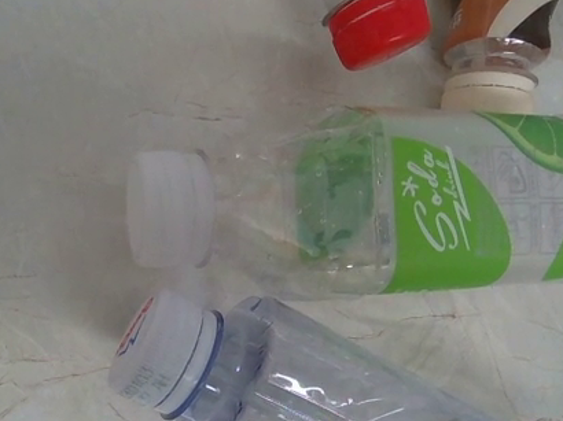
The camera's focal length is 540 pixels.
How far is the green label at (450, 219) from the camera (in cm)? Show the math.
True span: about 3.6 cm
Endpoints: (448, 286), (453, 158)
Span in pixels = sqrt((453 - 448)^2 + (286 - 158)^2) = 128 px
Depth = focal length * true span / span in pixels = 540 * 3.6 / 128 = 15.2 cm
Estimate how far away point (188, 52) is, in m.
0.186
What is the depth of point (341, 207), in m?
0.144
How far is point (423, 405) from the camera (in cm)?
15.2
